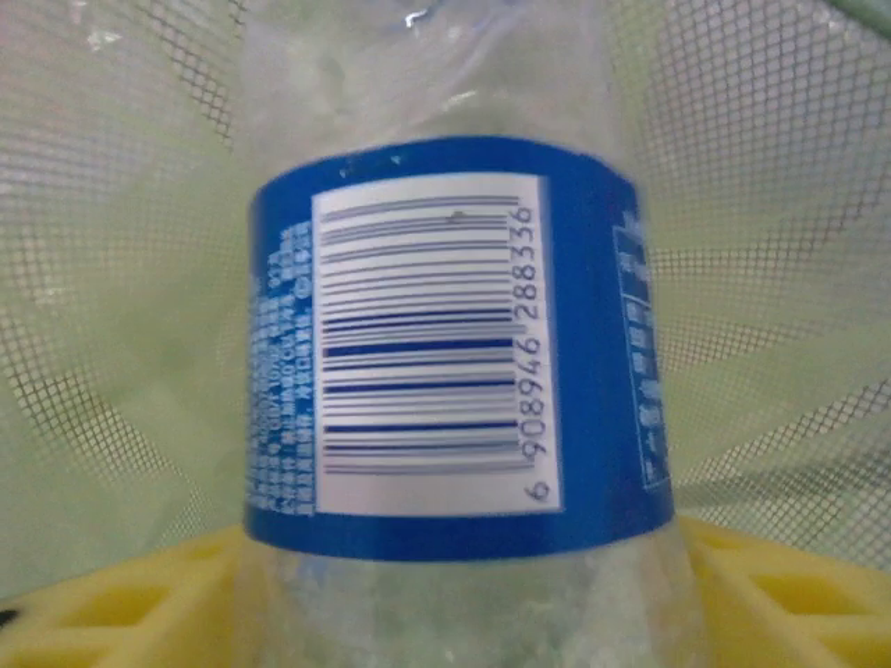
(1) If I want the jaws centered on the blue-labelled bottle near <460, 350> vertically in the wrist view, how far up or down do I go in mm?
Solution: Just 43 mm up.
